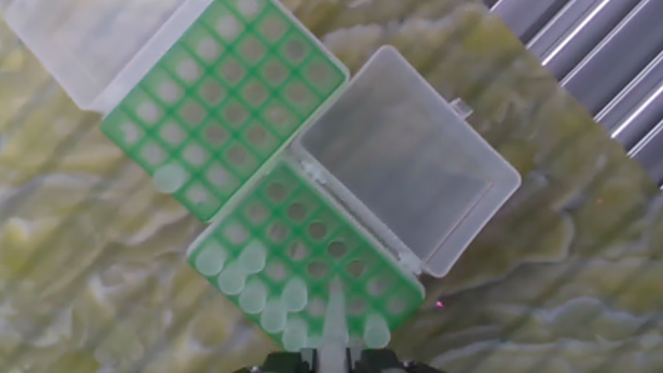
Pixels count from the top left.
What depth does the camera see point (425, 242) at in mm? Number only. 536
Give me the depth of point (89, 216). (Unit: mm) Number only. 537
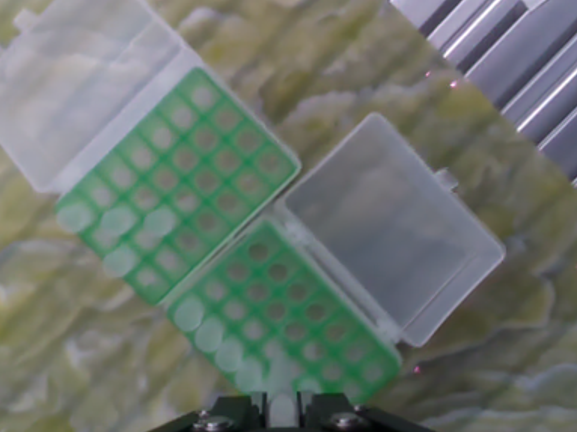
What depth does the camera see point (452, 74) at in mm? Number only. 510
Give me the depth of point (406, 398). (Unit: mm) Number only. 549
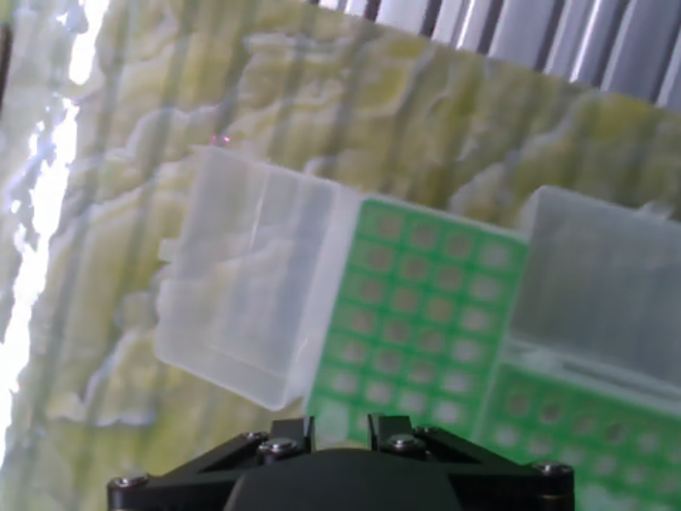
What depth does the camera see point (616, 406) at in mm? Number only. 318
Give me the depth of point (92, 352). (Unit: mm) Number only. 474
